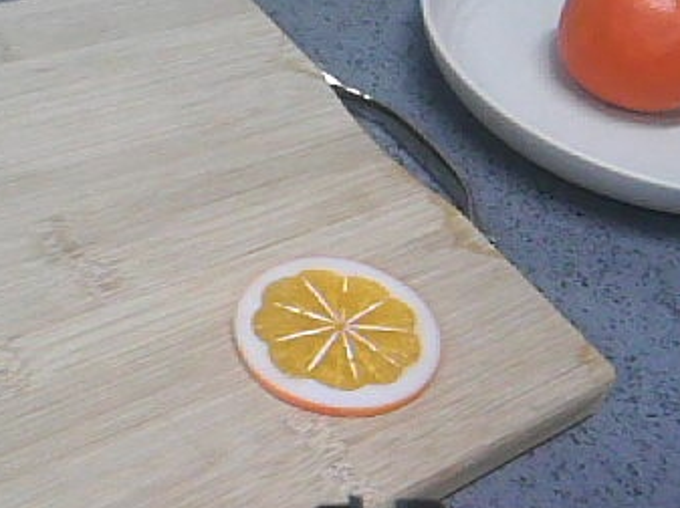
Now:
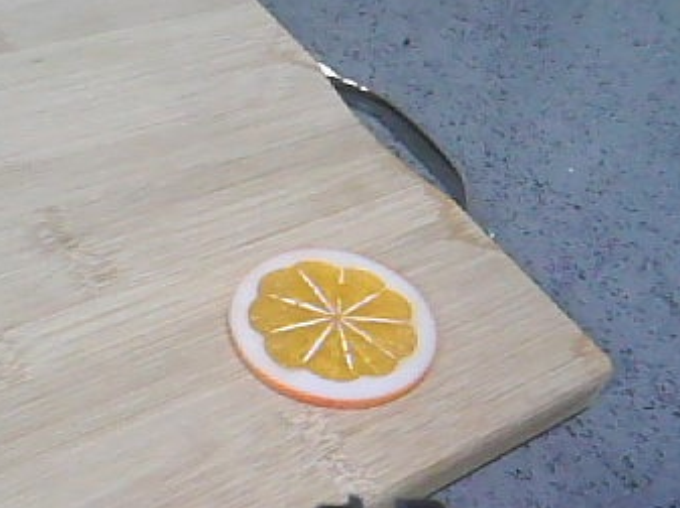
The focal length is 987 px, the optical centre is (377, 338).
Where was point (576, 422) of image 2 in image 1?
[579, 430]
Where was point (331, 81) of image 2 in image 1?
[335, 90]
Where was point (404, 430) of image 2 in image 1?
[408, 438]
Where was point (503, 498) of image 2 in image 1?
[507, 506]
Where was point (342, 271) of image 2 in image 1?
[345, 279]
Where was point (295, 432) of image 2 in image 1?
[300, 440]
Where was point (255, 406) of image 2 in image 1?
[259, 414]
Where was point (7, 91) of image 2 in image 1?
[11, 101]
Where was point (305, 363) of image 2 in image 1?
[310, 372]
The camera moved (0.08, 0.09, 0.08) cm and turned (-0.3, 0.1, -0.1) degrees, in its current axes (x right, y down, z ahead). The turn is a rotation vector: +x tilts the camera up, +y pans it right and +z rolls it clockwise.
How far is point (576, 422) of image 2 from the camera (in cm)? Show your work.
In image 1: (579, 430)
Lens distortion: small
Corrected for the turn = (579, 430) rotated by (0.3, -0.1, 0.1) degrees = (577, 425)
Shift in y = 425 - 422 = 3 px, too small to triangulate
Depth by eye ~ 29.3 cm
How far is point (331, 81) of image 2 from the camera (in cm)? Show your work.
In image 1: (335, 90)
Lens distortion: small
Corrected for the turn = (335, 90) rotated by (0.3, -0.1, 0.1) degrees = (334, 84)
Shift in x = 334 - 331 = 3 px, too small to triangulate
Depth by eye ~ 37.6 cm
